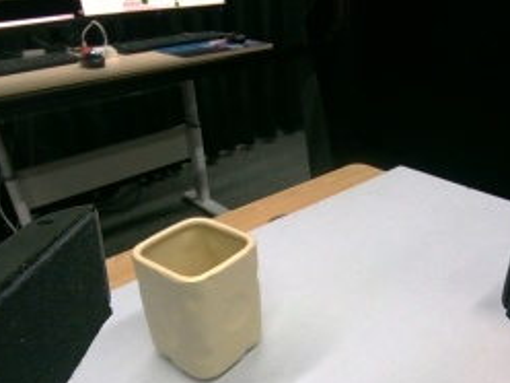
### How wide is the cup seen at column 194, row 260, for grasping purposes?
A) 173 millimeters
B) 97 millimeters
B

### Give me the longest visible dimension of the cup seen at column 194, row 260.
A) 275 millimeters
B) 136 millimeters
C) 67 millimeters
D) 33 millimeters
B

